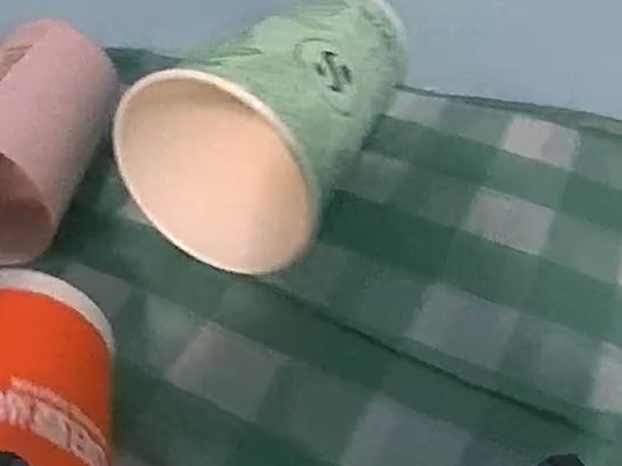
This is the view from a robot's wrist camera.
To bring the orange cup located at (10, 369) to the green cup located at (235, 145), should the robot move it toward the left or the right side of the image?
right
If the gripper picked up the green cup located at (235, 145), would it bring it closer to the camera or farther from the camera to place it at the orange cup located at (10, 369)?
closer
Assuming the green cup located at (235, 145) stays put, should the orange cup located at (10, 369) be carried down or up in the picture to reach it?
up
